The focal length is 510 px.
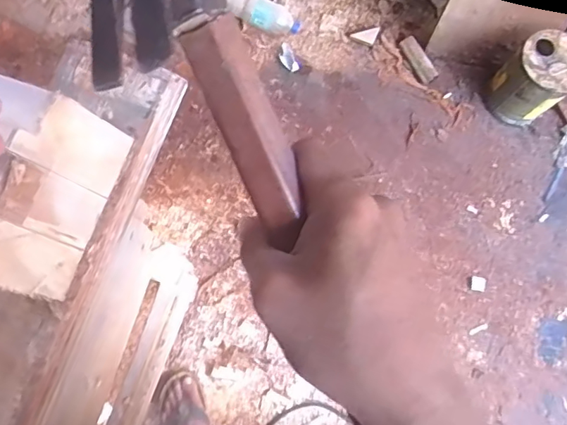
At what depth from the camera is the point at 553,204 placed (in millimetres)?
1400

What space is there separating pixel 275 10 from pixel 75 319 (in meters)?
1.18

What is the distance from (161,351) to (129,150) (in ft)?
2.03

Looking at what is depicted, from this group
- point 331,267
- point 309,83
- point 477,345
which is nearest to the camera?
point 331,267

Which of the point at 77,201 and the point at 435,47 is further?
the point at 435,47

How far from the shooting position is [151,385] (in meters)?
1.01

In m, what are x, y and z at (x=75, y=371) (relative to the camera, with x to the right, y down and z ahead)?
(-0.212, 0.162, 0.516)

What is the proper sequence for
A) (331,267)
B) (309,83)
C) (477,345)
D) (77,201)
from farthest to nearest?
(309,83) → (477,345) → (77,201) → (331,267)

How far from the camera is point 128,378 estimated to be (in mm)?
815

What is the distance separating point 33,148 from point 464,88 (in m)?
1.29

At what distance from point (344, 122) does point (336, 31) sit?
0.949 ft

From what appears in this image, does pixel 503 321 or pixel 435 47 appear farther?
pixel 435 47

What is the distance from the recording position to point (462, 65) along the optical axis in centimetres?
145.4

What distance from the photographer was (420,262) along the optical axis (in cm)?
131.1

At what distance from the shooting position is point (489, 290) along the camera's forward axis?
132.3cm

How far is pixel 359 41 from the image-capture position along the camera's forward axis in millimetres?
1488

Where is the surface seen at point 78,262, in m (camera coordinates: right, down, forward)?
(-0.192, 0.047, 0.476)

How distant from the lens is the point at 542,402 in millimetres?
1278

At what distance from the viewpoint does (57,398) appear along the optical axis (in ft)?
1.63

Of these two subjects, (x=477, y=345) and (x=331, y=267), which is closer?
(x=331, y=267)

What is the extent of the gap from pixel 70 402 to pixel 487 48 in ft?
4.45

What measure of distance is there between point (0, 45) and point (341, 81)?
0.97m

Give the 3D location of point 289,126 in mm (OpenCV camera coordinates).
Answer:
(17, -238, 1413)
